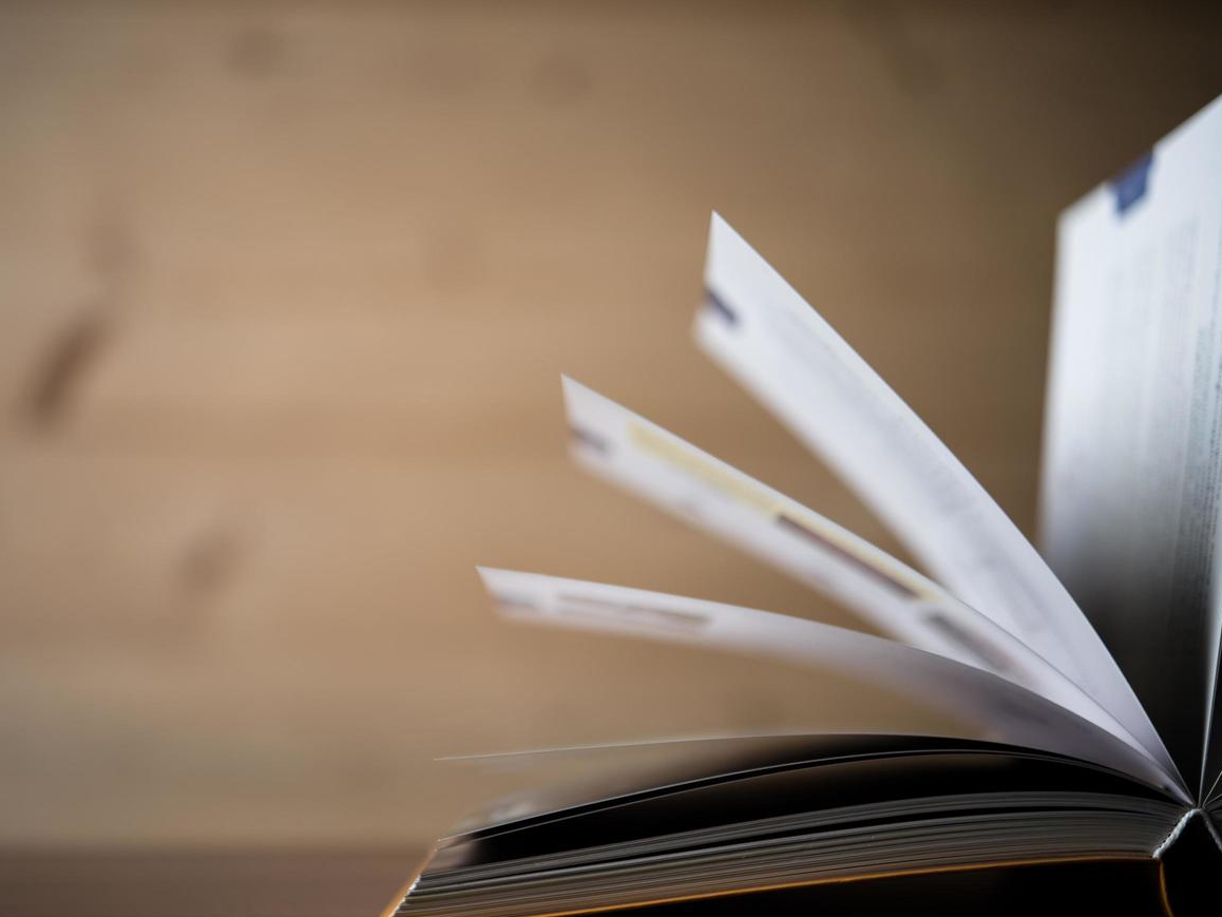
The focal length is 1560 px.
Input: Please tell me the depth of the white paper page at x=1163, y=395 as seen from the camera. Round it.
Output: 34 centimeters
